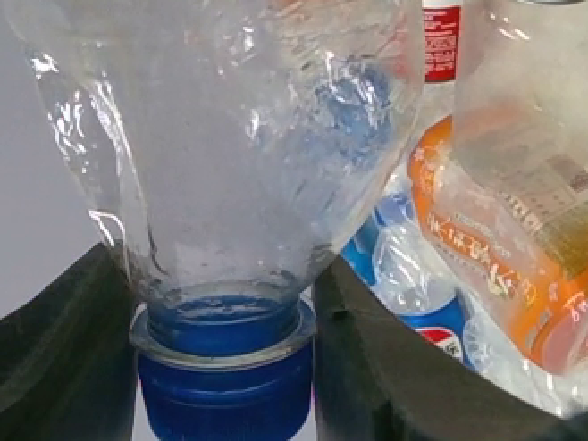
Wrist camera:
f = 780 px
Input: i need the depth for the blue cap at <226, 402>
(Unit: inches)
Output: 4.2 inches
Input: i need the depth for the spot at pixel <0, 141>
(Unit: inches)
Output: 26.6 inches
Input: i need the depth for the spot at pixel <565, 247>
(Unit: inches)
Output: 15.6 inches
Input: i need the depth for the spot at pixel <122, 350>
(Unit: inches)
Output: 4.6 inches
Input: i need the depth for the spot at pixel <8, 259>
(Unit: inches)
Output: 27.2 inches
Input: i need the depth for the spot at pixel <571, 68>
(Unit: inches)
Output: 14.2 inches
